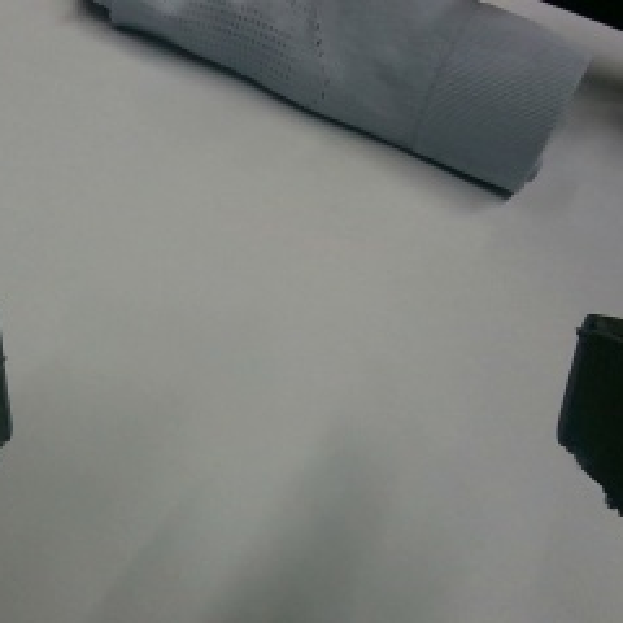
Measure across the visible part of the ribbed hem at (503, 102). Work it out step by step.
True size: about 5.7 cm
Opposite edges: (439, 71), (554, 127)
Apparent size = sqrt((554 - 439)^2 + (127 - 71)^2) = 128 px
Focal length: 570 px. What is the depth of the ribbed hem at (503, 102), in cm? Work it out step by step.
Distance from the camera = focal length * true size / apparent size = 570 * 5.7 / 128 = 25.4 cm
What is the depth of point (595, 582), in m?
0.151
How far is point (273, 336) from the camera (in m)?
0.190
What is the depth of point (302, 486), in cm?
15.6
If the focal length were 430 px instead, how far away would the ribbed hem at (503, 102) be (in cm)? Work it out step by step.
Distance from the camera = focal length * true size / apparent size = 430 * 5.7 / 128 = 19.1 cm
